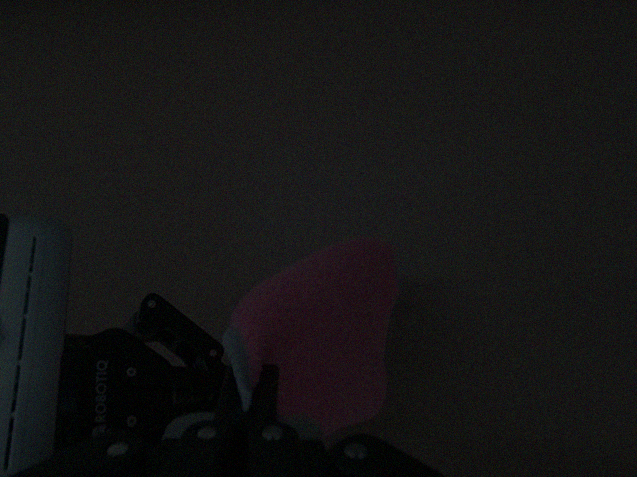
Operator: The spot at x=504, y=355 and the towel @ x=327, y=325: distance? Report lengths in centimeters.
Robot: 37
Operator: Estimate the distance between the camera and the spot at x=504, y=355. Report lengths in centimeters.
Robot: 50
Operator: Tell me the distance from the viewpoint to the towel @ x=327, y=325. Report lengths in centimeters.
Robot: 18
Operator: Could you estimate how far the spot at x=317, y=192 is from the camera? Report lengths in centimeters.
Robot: 56
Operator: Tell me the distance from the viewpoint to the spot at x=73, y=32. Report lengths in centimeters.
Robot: 65
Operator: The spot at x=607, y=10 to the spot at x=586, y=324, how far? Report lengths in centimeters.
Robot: 31
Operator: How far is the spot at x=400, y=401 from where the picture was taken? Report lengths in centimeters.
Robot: 52
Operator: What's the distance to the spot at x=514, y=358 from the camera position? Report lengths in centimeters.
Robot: 50
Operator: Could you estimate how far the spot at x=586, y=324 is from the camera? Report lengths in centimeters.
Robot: 49
